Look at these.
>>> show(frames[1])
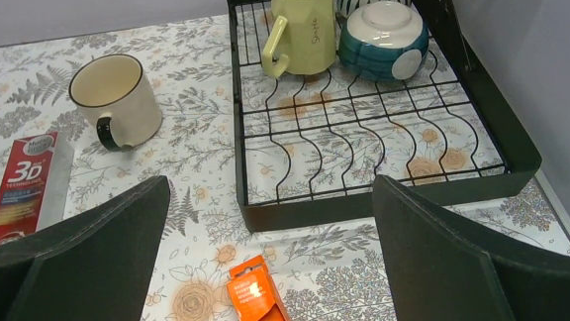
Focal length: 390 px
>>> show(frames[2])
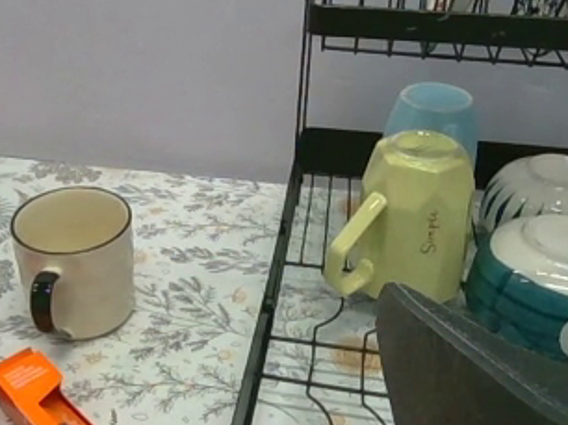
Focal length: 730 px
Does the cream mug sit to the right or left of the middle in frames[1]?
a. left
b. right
a
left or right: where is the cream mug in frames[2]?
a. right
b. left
b
